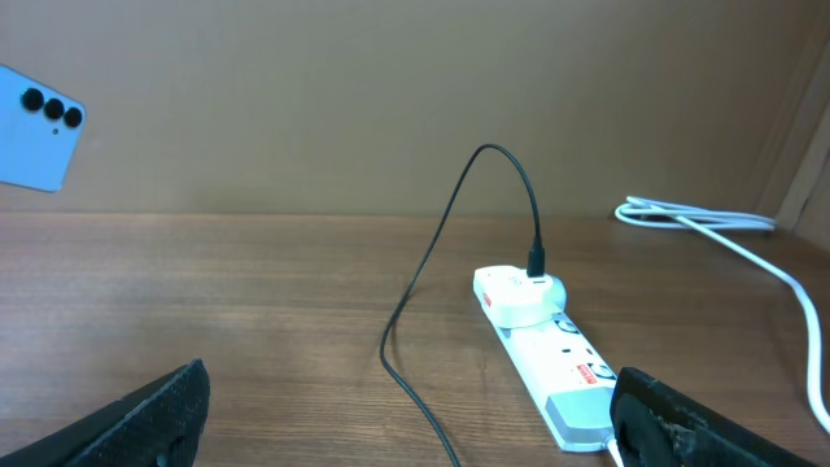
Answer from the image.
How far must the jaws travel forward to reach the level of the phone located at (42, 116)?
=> 20.3 centimeters or so.
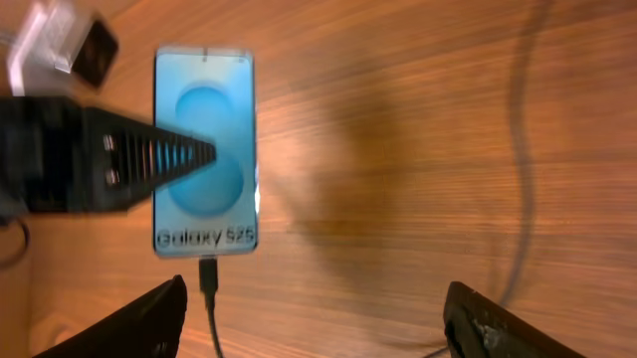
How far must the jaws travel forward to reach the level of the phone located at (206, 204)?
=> 11.9 centimeters or so.
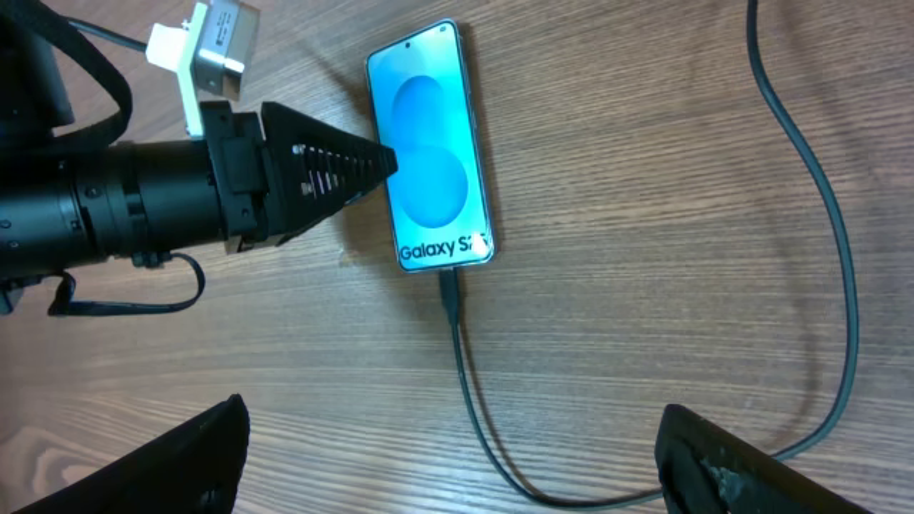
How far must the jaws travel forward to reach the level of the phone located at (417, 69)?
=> 23.6 centimeters or so.
